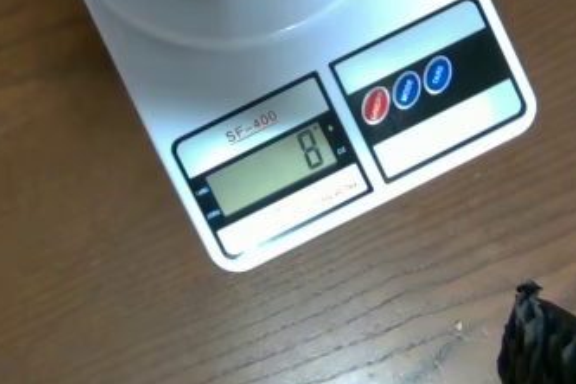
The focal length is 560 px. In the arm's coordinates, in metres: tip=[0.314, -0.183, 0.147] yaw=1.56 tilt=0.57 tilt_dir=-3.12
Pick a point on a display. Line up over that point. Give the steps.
Display: pixel (274, 166)
Spot straight below the gripper: (248, 250)
Error right in the picture ≈ 0.011 m
Error up in the picture ≈ 0.034 m
Picture right, in the arm's axes = (cos(yaw), sin(yaw)) = (cos(1.56), sin(1.56)) = (0.011, 1.000)
Picture up, in the arm's axes = (-sin(yaw), cos(yaw)) = (-1.000, 0.011)
Move = error right × picture right + error up × picture up = 0.011 × (0.011, 1.000) + 0.034 × (-1.000, 0.011) = (-0.034, 0.011) m
Target = tip + move = (0.314, -0.183) + (-0.034, 0.011) = (0.280, -0.172) m
Distance to move = √((-0.034)² + 0.011²) = 0.036 m
Lined up to begin with (within 0.02 m)? 0.036 ≥ 0.02, so no
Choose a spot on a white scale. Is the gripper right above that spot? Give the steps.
White scale: pixel (256, 45)
Spot straight below the gripper: (248, 250)
Error right in the picture ≈ 0.003 m
Error up in the picture ≈ 0.083 m
Picture right, in the arm's axes = (cos(yaw), sin(yaw)) = (cos(1.56), sin(1.56)) = (0.011, 1.000)
Picture up, in the arm's axes = (-sin(yaw), cos(yaw)) = (-1.000, 0.011)
Move = error right × picture right + error up × picture up = 0.003 × (0.011, 1.000) + 0.083 × (-1.000, 0.011) = (-0.083, 0.004) m
Target = tip + move = (0.314, -0.183) + (-0.083, 0.004) = (0.231, -0.179) m
Distance to move = √((-0.083)² + 0.004²) = 0.083 m
Lined up (within 0.02 m)? 0.083 ≥ 0.02, so no
